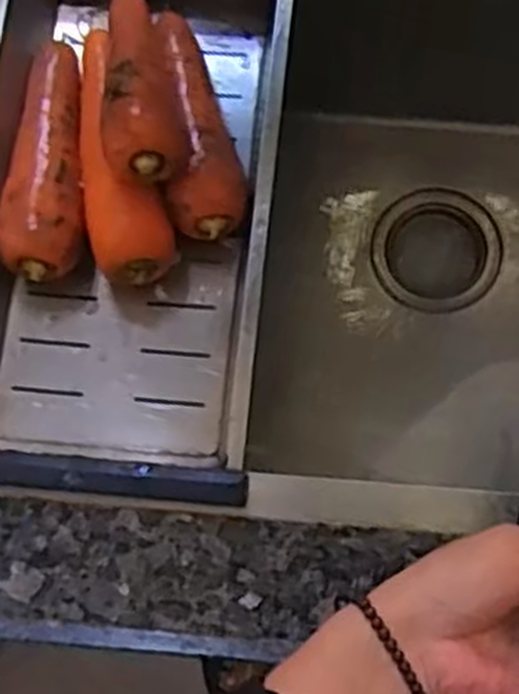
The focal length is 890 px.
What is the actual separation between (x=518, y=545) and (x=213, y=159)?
317 millimetres

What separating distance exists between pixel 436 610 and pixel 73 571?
0.231 metres

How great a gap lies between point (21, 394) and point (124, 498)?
0.122m

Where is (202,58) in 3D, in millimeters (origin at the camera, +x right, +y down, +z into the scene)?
(-38, -196, 617)

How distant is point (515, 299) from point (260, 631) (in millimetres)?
376

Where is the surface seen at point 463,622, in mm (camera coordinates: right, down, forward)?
(83, 113, 355)

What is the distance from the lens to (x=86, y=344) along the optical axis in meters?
0.593

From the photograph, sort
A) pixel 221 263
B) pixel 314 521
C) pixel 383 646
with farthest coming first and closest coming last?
pixel 221 263, pixel 314 521, pixel 383 646

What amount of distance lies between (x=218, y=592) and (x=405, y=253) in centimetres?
35.9

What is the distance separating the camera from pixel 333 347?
0.717 metres

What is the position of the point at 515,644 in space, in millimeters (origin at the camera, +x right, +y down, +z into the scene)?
(110, 128, 371)

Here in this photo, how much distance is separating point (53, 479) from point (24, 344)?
0.119 metres

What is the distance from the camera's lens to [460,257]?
2.443ft

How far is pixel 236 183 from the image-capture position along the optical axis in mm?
573

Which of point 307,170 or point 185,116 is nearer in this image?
point 185,116

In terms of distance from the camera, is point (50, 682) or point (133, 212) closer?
point (133, 212)

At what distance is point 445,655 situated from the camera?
35.2 centimetres

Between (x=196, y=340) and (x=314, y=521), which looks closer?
(x=314, y=521)

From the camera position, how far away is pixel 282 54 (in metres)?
0.577

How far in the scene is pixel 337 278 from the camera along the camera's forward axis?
72.7 cm

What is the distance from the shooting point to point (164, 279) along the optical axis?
59.1 cm

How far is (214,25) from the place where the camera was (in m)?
0.638

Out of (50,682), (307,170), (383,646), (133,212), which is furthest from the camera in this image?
(50,682)
